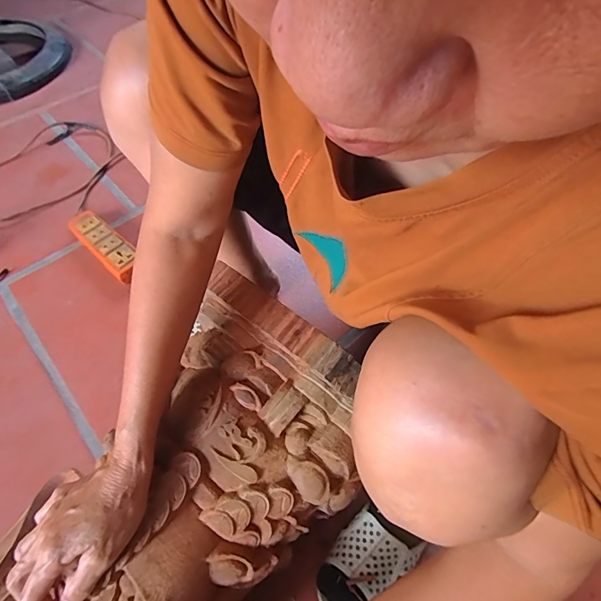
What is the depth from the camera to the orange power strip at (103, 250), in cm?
78.1
